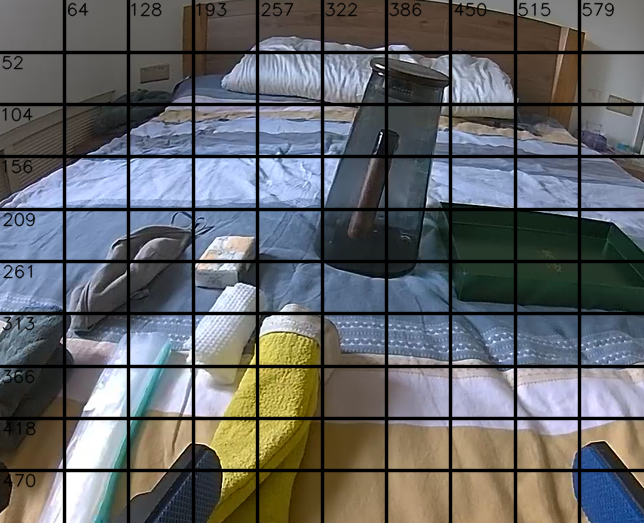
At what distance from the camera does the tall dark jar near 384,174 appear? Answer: approximately 0.488 metres
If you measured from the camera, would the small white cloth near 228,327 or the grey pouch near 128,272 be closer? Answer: the small white cloth
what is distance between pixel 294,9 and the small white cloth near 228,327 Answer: approximately 1.794 metres
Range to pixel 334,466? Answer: approximately 0.307 metres
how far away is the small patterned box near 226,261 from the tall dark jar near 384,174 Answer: approximately 0.217 metres
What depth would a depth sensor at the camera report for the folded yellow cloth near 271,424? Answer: approximately 0.306 metres
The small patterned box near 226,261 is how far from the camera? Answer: approximately 0.533 metres
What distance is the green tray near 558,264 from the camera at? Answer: approximately 0.588 metres
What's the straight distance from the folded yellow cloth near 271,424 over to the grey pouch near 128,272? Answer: approximately 0.291 metres
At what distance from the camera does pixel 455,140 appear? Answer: approximately 1.224 metres
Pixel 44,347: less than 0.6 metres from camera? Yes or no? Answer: yes
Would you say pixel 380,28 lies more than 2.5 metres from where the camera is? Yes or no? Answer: no
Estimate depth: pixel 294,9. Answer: approximately 1.736 metres
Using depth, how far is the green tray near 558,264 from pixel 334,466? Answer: approximately 0.476 metres
